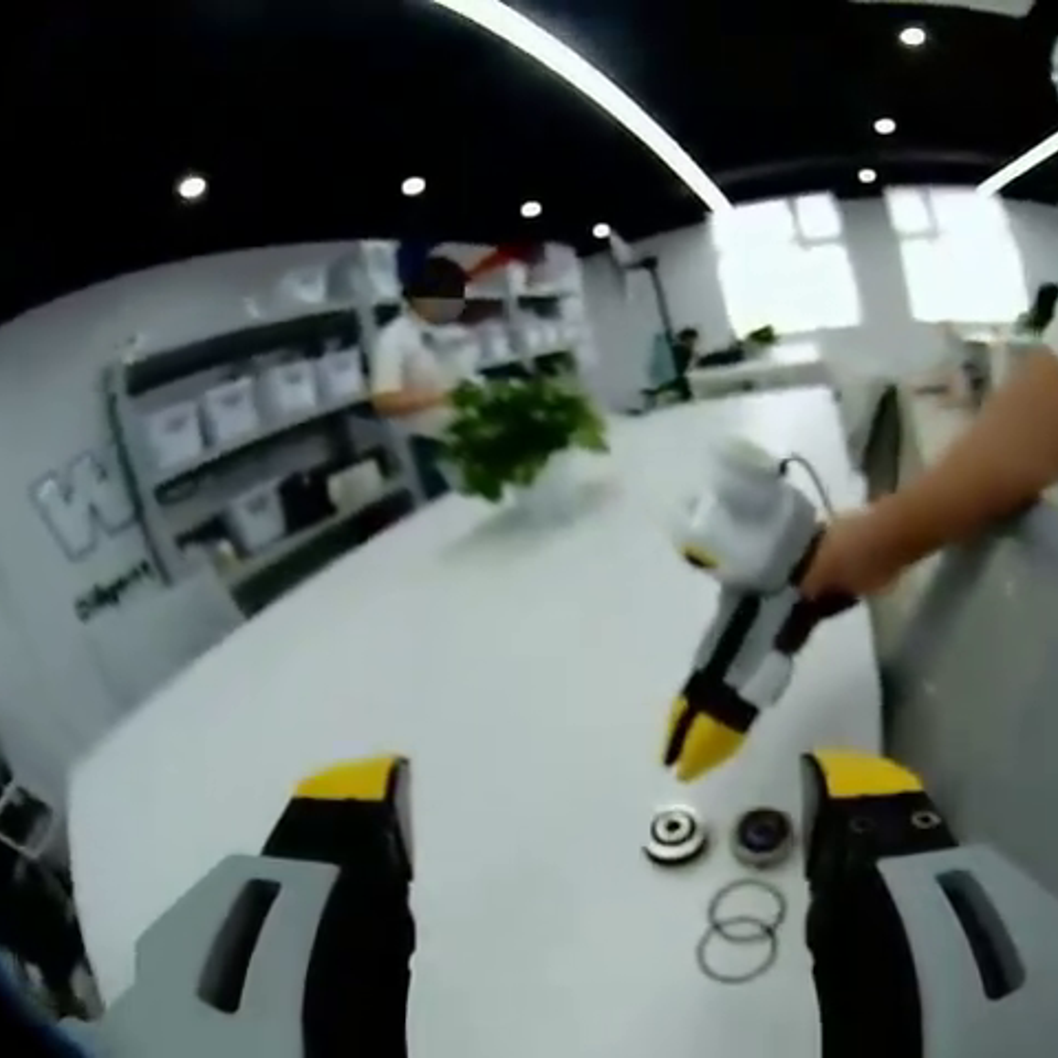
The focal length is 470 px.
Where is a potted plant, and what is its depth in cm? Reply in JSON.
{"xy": [514, 424], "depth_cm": 84.9}
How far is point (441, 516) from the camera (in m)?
1.231
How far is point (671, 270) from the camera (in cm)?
456.0
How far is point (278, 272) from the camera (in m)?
2.076
